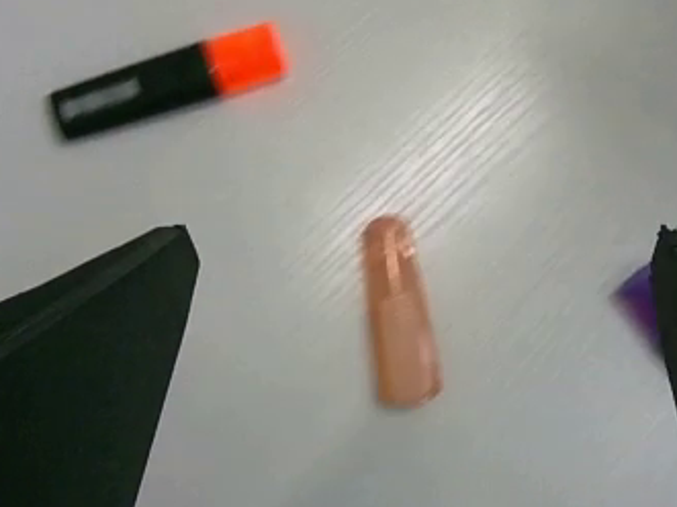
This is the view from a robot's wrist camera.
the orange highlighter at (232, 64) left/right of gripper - Left
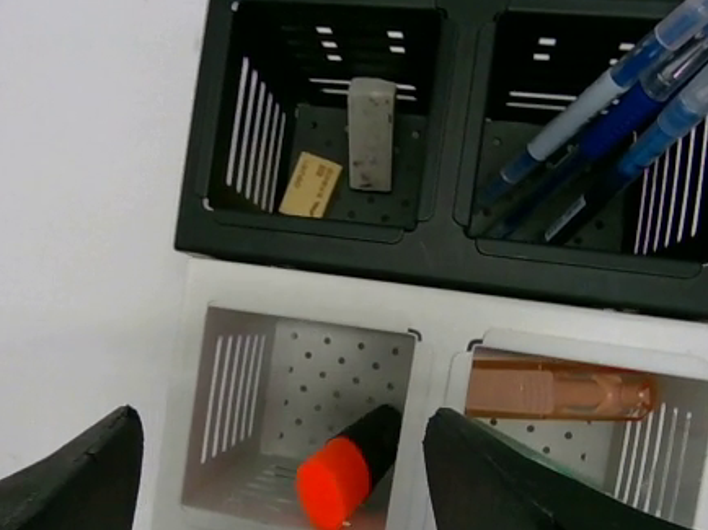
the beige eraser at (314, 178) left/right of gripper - Right
